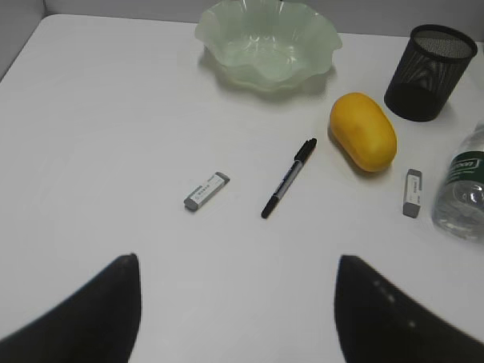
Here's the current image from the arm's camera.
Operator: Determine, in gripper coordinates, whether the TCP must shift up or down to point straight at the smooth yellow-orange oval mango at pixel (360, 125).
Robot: For pointing at the smooth yellow-orange oval mango at pixel (360, 125), the required vertical shift in gripper coordinates is down.
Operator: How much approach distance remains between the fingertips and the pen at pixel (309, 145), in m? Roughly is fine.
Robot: 0.37 m ahead.
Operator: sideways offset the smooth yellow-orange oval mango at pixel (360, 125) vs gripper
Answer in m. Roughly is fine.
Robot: 0.15 m right, roughly.
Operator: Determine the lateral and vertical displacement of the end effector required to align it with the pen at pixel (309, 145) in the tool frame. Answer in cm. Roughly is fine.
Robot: The sideways and vertical offset from the gripper's axis to the pen at pixel (309, 145) is 9 cm right and 7 cm down.
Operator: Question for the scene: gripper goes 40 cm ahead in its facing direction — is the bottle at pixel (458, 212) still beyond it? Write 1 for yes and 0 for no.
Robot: 0
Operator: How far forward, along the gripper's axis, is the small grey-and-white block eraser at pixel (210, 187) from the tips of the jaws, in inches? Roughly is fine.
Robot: 12 in ahead.
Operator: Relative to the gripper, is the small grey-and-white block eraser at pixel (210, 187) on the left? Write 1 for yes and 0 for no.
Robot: 1
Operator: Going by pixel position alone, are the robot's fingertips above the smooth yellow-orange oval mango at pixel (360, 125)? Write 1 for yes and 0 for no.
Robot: 0.
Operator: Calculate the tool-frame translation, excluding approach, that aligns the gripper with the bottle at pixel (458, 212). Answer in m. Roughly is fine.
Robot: In the end effector's frame, pointing the fingers straight at the bottle at pixel (458, 212) calls for a shift of 0.23 m right and 0.11 m down.
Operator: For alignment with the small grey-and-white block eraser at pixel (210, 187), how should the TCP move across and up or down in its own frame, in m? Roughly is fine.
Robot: It's 0.02 m left and 0.09 m down in the gripper's frame.
